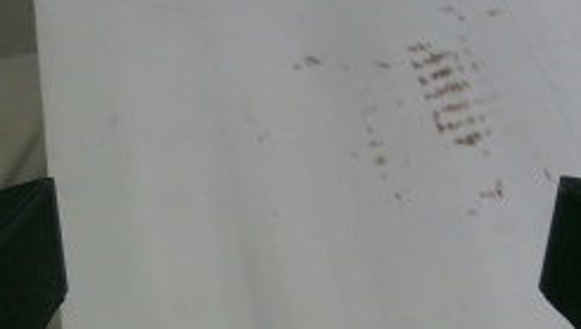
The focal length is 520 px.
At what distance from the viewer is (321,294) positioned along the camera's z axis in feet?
0.879

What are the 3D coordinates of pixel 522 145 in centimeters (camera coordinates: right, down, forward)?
(13.4, -1.1, 30.9)

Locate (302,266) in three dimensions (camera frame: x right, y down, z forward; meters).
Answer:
(0.006, 0.054, 0.272)

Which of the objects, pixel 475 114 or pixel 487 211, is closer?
pixel 487 211

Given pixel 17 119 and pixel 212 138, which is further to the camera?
pixel 17 119

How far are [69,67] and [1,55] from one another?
86.7 centimetres

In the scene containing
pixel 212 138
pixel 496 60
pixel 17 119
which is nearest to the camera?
pixel 212 138

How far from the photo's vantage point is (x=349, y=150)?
11.74 inches

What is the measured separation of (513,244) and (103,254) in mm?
220

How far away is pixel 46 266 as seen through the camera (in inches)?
3.27

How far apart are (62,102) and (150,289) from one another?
0.403ft

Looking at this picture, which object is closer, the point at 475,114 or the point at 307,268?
the point at 307,268

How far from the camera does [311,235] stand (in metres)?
0.279

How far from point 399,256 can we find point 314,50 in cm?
13.4

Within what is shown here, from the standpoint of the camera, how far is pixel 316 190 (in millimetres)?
288

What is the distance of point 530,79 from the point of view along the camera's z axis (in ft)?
1.068

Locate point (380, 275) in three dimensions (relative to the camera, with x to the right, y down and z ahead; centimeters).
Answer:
(4.7, 5.8, 27.4)

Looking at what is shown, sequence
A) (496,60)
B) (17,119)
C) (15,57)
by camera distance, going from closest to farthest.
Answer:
(496,60)
(17,119)
(15,57)

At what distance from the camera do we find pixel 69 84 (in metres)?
0.299

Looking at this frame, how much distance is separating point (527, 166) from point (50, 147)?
0.892 feet

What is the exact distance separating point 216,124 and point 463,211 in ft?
0.480

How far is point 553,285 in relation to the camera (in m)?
0.094

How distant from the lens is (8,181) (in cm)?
43.1
